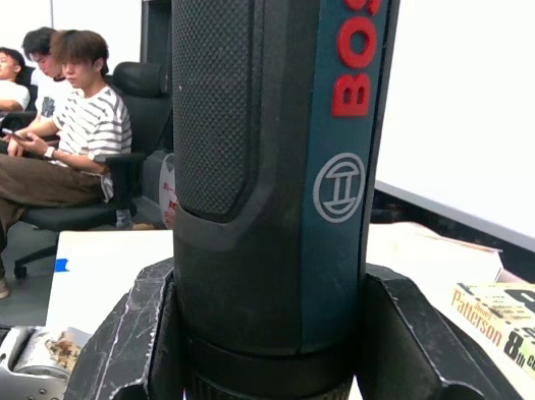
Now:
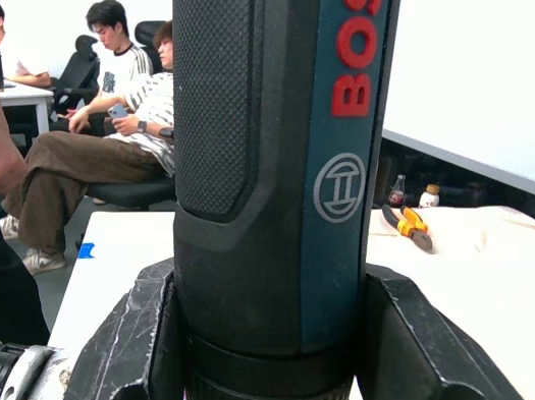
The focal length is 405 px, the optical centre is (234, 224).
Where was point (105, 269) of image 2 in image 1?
[80, 284]
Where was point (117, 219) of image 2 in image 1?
[84, 237]
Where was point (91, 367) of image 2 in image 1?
on the gripper
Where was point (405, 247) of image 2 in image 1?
hidden
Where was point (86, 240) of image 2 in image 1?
[59, 256]
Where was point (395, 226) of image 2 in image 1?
hidden
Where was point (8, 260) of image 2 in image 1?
out of view
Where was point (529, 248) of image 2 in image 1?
[429, 253]
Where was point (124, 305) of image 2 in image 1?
on the gripper
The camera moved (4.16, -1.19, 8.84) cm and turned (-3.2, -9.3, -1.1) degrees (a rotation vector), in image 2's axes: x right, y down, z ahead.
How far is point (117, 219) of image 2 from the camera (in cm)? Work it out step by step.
In image 1: (84, 237)
Lens distortion: small
With the camera's turn undone = (84, 237) rotated by (3.2, 9.3, 1.1) degrees = (155, 212)
Shift in x = 155 − 117 = 38 px
Pixels from centre = 155 − 234 = -79 px
Depth = (focal length × move right − pixels from centre × move ahead) ÷ shift = (405 × 4.16 − (-79) × 8.84) ÷ 38 = (1684.8 − (-698.36)) ÷ 38 = 2383.16 ÷ 38 = 62.7 cm
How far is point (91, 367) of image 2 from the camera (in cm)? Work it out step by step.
In image 1: it moves with the camera, so can't triangulate
Depth by eye ≈ 6.0 cm
